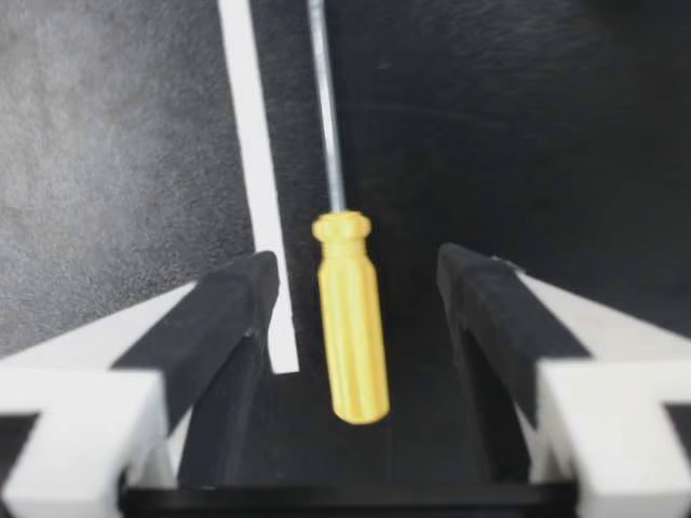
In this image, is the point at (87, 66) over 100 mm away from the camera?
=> Yes
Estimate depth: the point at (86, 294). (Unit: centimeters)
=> 23.3 cm
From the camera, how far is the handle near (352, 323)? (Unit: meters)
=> 0.214 m
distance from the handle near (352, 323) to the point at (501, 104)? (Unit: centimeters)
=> 8.5 cm
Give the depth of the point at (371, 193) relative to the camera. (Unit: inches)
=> 8.9 in
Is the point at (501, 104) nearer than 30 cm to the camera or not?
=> Yes
